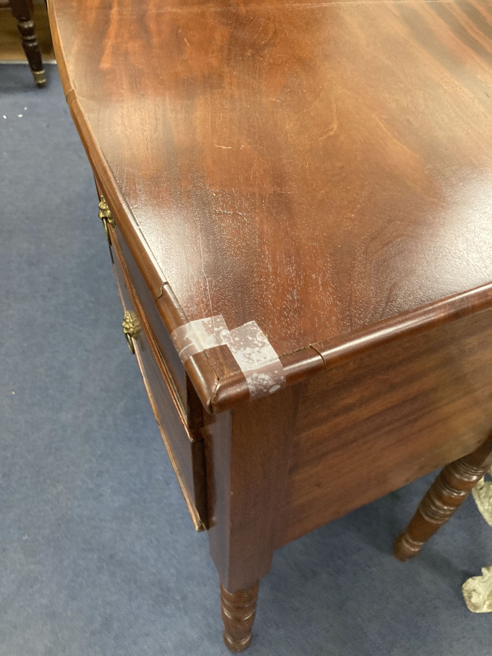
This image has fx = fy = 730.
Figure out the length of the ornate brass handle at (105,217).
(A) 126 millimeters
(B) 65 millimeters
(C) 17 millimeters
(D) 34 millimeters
B
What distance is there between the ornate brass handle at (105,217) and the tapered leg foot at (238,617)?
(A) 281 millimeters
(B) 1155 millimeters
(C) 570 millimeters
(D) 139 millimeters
C
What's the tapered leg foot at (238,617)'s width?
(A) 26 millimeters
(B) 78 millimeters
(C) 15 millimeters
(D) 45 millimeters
D
